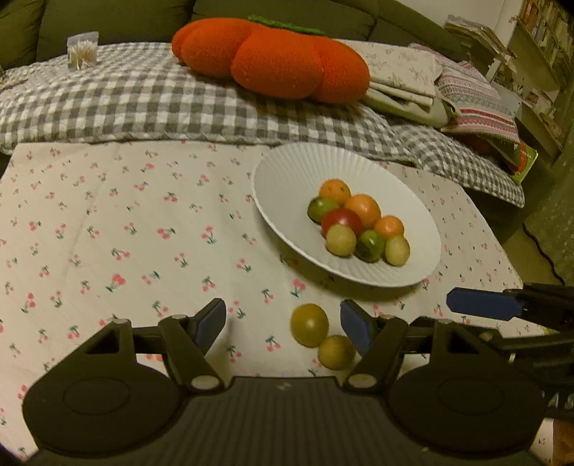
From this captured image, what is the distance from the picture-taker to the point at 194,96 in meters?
0.32

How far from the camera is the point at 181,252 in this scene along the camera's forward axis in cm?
21.6

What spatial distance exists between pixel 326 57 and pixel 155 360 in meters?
0.42

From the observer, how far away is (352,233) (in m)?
0.22

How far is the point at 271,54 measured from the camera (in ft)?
0.96

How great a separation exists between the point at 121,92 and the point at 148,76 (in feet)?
0.17

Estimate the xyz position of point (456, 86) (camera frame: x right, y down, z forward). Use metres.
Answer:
(0.465, -0.419, 0.517)

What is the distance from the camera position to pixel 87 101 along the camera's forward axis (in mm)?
258

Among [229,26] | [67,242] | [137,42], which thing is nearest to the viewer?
[67,242]

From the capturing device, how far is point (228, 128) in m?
0.33

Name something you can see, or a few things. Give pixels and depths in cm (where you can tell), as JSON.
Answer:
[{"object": "toothpick holder", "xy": [83, 48]}, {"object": "white ribbed plate", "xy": [287, 172], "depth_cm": 28.6}, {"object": "grey checked blanket", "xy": [144, 100], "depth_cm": 28.9}, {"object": "orange pumpkin cushion", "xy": [273, 57], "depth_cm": 29.3}]

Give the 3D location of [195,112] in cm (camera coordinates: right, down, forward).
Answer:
(-11.8, -17.2, 31.3)

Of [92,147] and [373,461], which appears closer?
[373,461]

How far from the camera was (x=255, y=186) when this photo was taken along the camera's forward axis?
9.24 inches

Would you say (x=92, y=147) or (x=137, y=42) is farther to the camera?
(x=137, y=42)

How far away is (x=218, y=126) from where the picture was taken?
0.32 metres

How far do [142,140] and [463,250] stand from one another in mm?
475

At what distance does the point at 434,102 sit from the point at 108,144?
67.2cm
